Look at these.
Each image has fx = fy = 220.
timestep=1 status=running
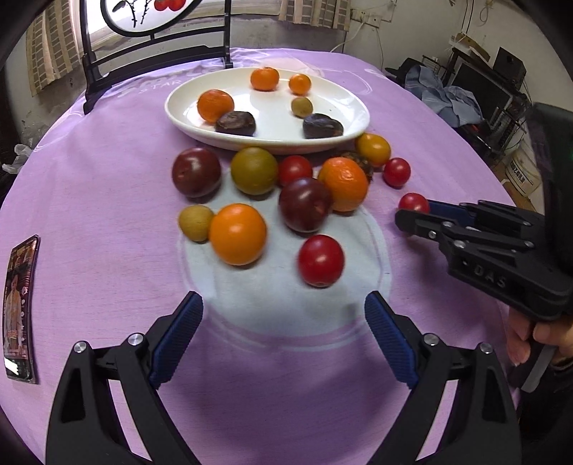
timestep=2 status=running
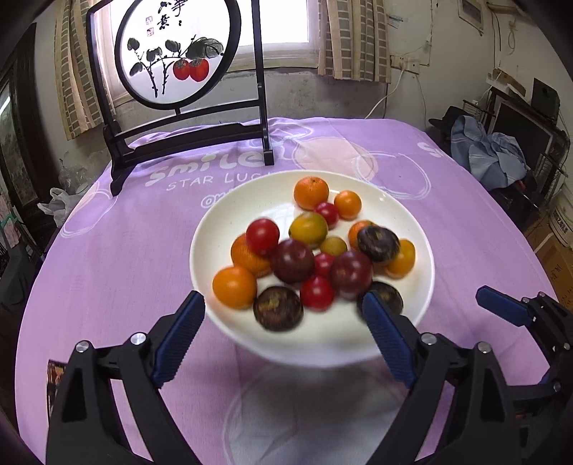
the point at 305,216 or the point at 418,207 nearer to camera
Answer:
point at 305,216
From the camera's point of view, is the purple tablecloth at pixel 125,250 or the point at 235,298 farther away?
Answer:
purple tablecloth at pixel 125,250
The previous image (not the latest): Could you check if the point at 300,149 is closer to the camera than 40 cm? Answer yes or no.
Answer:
yes
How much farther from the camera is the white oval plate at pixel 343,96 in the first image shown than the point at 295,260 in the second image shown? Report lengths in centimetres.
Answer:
9.6
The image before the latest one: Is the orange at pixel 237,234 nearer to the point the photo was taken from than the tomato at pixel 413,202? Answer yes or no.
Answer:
yes
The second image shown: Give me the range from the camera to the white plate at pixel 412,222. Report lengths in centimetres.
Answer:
23.3
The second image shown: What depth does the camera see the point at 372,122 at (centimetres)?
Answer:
50.2
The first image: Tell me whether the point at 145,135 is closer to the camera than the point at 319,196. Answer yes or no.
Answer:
no
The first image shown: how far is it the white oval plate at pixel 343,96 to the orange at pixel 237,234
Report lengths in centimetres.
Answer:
28.3
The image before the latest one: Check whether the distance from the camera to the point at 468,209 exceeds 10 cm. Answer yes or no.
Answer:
yes
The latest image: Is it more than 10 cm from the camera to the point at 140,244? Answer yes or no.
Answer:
yes
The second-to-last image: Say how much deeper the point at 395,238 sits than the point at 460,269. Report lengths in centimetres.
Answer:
7.8
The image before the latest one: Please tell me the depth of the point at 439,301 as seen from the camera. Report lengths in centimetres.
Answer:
14.0
